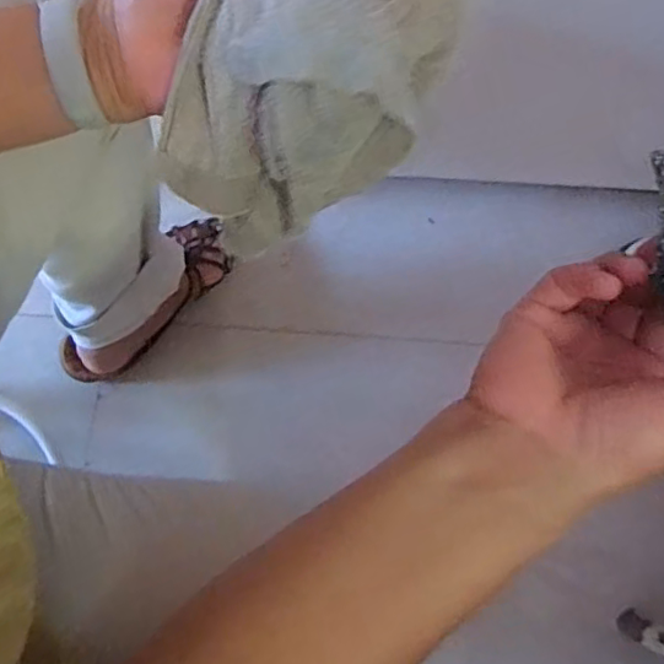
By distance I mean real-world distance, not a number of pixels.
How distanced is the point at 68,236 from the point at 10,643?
0.336 metres

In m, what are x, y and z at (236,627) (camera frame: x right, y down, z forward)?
(-0.037, 0.113, 0.286)

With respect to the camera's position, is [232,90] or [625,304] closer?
[232,90]

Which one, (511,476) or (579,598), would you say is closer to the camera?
(511,476)

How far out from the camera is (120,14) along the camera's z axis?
0.991ft

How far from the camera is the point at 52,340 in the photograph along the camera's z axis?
0.795 m

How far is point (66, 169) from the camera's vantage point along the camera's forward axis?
491mm

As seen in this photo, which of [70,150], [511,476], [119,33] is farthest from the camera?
[70,150]

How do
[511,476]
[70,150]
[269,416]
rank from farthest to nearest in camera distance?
[269,416] → [70,150] → [511,476]

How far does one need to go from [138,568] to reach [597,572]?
59.1 cm

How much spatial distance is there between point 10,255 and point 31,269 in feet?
0.095

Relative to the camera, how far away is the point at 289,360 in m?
0.788

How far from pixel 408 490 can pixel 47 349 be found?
627 mm

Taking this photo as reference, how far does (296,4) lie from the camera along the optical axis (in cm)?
24.8

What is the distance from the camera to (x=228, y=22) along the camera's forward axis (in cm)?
27.4

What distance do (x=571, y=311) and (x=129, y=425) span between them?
57.2cm

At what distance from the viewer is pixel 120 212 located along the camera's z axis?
56.5 centimetres

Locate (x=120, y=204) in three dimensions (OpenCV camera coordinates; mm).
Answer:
(-172, -105, 558)

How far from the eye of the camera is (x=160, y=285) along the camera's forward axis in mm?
689

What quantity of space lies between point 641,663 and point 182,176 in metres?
0.651

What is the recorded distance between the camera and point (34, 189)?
480 millimetres

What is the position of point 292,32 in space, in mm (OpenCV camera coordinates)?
(-15, -113, 250)

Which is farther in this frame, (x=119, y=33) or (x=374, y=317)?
(x=374, y=317)
